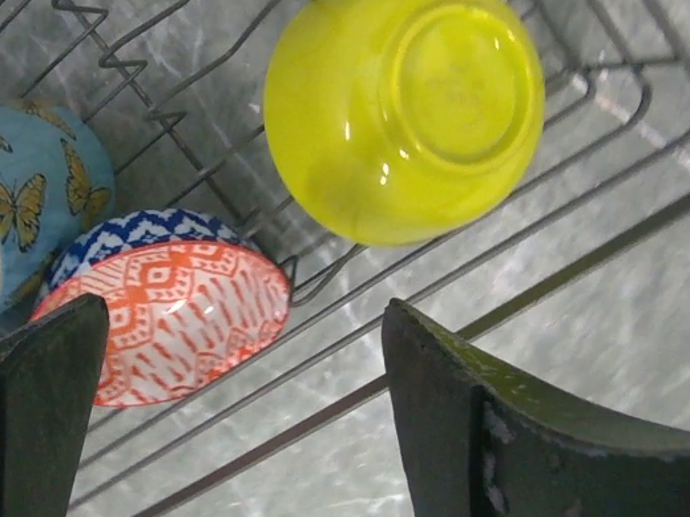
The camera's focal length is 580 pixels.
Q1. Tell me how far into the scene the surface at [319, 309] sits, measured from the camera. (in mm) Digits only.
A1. 329

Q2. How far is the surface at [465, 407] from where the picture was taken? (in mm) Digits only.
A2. 89

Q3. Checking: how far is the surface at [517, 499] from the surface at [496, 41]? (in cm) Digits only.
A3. 17.0

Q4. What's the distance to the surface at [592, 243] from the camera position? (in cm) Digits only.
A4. 31.3

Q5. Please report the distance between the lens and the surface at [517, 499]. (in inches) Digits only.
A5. 2.9

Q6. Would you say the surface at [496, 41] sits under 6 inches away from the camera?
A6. no

